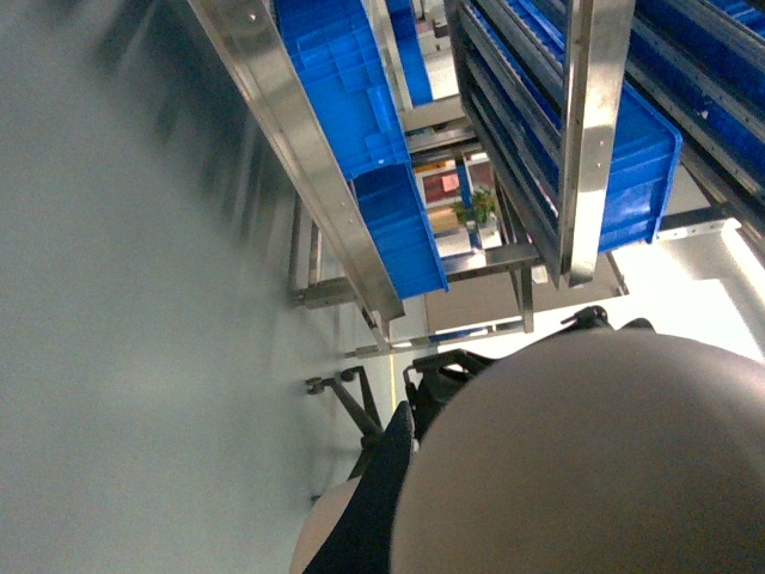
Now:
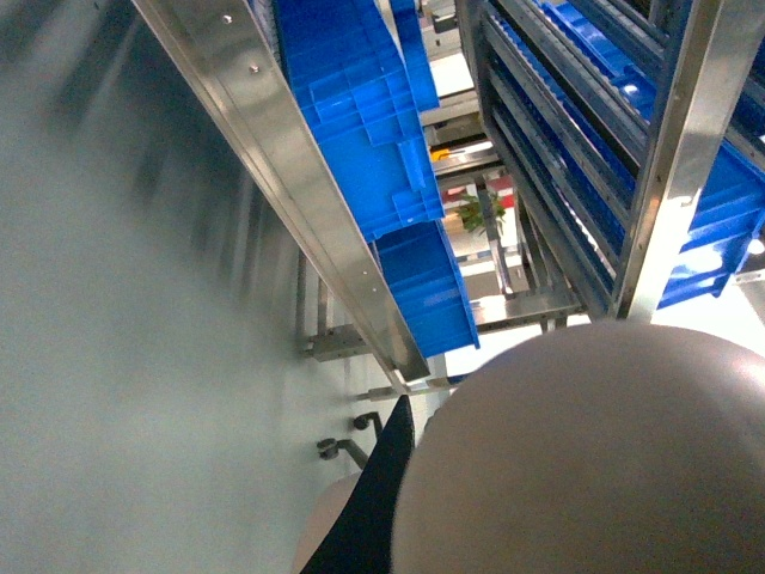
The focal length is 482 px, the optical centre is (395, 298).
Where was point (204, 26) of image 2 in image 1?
out of view
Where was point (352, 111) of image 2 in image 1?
[329, 61]
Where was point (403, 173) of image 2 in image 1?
[373, 115]
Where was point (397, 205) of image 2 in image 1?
[369, 146]
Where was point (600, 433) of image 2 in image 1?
on the gripper
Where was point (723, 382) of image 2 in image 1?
on the gripper
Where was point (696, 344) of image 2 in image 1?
on the gripper
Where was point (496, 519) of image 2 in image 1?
on the gripper
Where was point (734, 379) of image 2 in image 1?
on the gripper
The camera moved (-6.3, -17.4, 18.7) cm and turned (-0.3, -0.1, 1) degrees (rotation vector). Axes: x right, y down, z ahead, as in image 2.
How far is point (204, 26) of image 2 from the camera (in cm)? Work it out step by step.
Same point in image 1: out of view, so can't triangulate
Estimated depth ≈ 51.5 cm
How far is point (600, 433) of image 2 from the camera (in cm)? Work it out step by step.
Same point in image 1: it moves with the camera, so can't triangulate
Estimated depth ≈ 6.9 cm
